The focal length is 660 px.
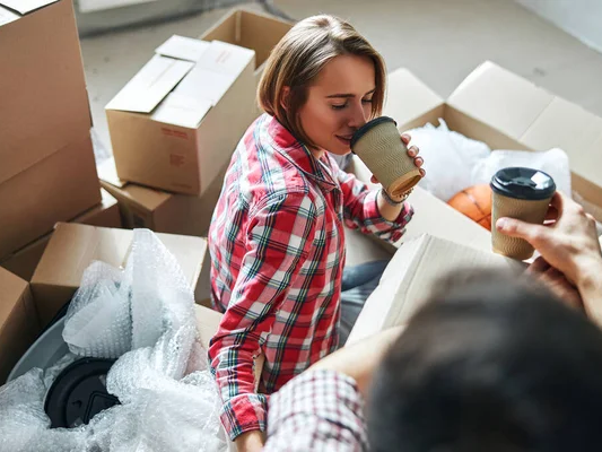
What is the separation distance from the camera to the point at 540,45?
297 cm

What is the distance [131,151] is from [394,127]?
844 mm

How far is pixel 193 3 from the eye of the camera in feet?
9.49

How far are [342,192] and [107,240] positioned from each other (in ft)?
1.74

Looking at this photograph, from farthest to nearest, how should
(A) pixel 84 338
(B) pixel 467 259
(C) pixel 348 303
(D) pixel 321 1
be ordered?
1. (D) pixel 321 1
2. (C) pixel 348 303
3. (A) pixel 84 338
4. (B) pixel 467 259

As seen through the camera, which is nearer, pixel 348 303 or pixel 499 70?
pixel 348 303

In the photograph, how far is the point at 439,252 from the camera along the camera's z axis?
0.95m

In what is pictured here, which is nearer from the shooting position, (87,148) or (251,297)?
(251,297)

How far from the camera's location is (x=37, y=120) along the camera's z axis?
144cm

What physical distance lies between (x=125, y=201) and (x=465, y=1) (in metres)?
2.18

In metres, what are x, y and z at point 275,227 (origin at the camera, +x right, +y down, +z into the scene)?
(-0.04, 0.00, 1.06)

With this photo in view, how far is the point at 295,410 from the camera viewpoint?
0.71 m

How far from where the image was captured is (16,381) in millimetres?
1160

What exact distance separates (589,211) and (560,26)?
1725 mm

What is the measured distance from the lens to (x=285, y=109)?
3.85 feet

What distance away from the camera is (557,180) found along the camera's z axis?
1.61 meters

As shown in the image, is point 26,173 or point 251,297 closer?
point 251,297

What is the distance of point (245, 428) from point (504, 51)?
8.02ft

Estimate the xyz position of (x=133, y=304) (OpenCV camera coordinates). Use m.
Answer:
(-0.31, 0.15, 1.24)

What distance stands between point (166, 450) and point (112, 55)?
77.4 inches

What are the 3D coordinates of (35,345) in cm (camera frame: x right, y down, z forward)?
(-50, 23, 125)

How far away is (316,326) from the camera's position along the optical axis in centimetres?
130

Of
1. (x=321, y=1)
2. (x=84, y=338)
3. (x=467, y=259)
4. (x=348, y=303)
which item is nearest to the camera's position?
(x=467, y=259)
